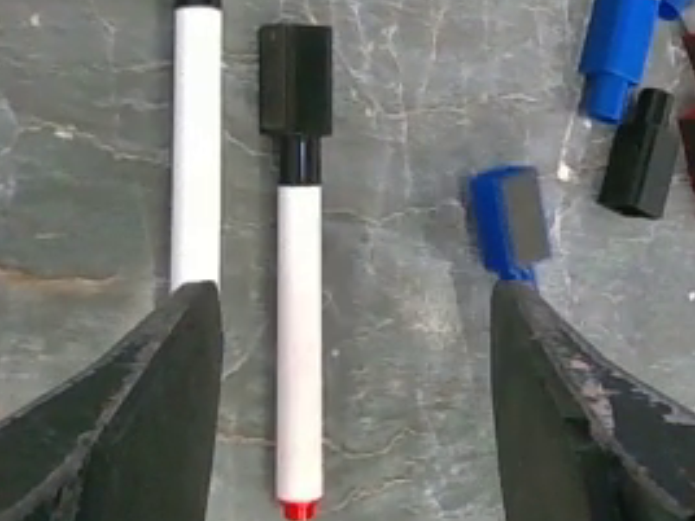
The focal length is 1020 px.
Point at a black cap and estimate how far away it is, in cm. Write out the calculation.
Pixel: (639, 177)
Endpoints: (628, 213), (663, 91)
Apparent span = √((663 - 628)² + (213 - 91)²) = 127 px
Physical span ≈ 3.4 cm
Depth = focal length × physical span / apparent span = 1020 × 3.4 / 127 = 27.3 cm
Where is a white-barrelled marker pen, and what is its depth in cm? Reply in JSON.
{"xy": [291, 47], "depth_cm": 20.7}
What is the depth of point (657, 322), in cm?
27.9
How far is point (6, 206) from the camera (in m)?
0.187
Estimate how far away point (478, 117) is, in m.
0.245
